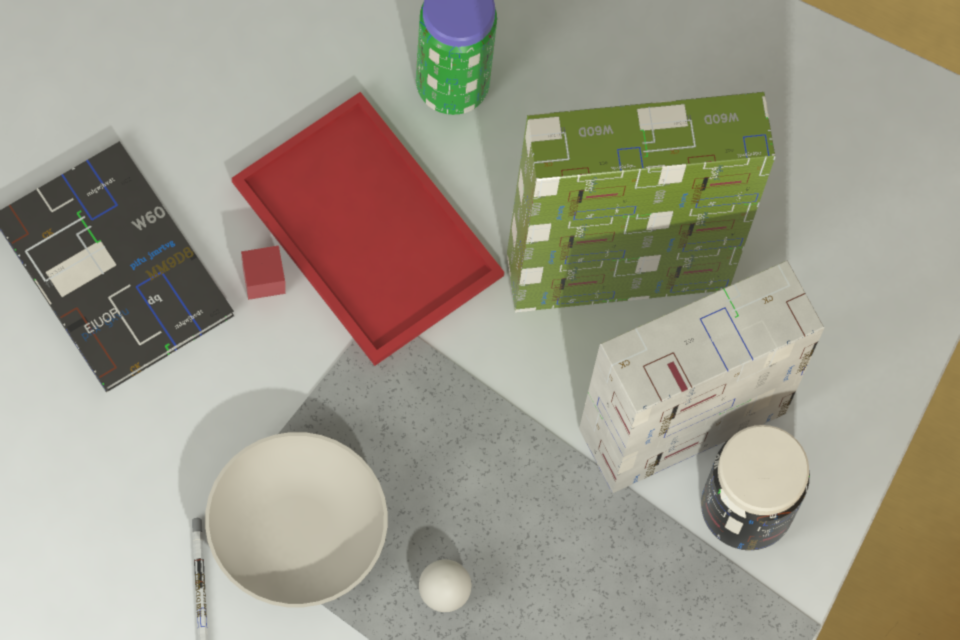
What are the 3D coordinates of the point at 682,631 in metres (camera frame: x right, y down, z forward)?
(0.166, 0.255, 2.548)

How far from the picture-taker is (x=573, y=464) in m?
2.591

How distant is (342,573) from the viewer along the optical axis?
2538 mm

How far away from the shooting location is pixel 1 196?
265.1 cm

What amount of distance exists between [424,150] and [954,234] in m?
0.462

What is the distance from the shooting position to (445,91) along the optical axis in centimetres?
264.4

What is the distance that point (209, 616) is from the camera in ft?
8.321

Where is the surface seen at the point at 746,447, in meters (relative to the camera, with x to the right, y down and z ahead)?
(0.213, 0.102, 2.486)

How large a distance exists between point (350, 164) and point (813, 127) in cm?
40.4

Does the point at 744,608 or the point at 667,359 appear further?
the point at 744,608

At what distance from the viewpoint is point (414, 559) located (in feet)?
8.392

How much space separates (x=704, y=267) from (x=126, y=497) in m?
0.515

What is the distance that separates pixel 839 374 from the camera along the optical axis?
2.631 m

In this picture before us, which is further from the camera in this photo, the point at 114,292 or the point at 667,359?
the point at 114,292

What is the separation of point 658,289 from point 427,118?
10.03 inches

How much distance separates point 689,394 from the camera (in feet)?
7.885
